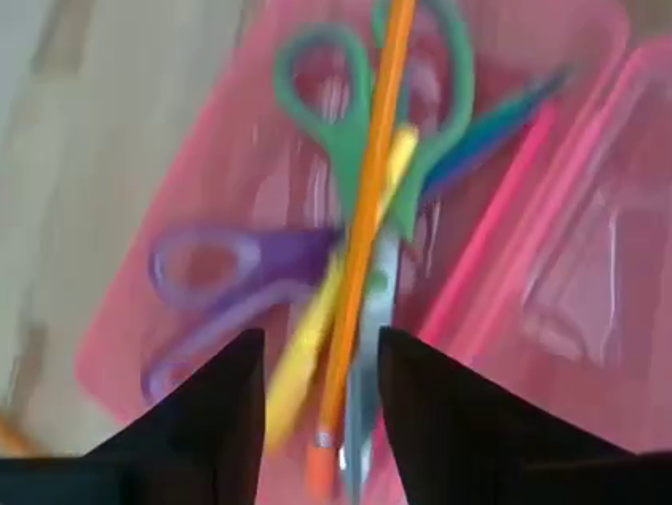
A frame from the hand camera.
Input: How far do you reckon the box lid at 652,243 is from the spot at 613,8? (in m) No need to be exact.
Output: 0.09
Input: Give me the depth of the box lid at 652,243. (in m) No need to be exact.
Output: 0.20
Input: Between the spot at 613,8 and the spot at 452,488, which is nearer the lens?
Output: spot at 452,488
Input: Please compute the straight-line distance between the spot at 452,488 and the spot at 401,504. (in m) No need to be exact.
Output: 0.14
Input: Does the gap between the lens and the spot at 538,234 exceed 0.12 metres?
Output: Yep.
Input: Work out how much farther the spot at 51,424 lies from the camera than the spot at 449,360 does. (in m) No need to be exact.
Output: 0.13
